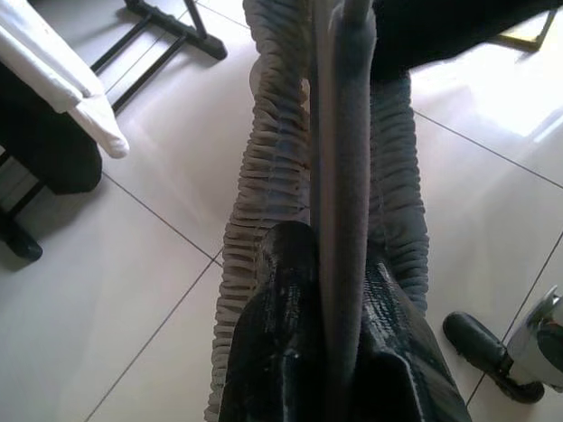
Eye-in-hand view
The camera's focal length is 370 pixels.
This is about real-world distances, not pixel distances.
**how far between the spot at pixel [48, 297] and the spot at pixel [439, 134]
No need to be exact.**
966 millimeters.

**Roughly how much farther back than the spot at pixel [268, 17] is the spot at pixel [188, 300]? No need to be exact.**
663 millimeters.

**From the camera's point of view, which is nearer: the spot at pixel [550, 317] or the spot at pixel [48, 297]?**
The spot at pixel [550, 317].

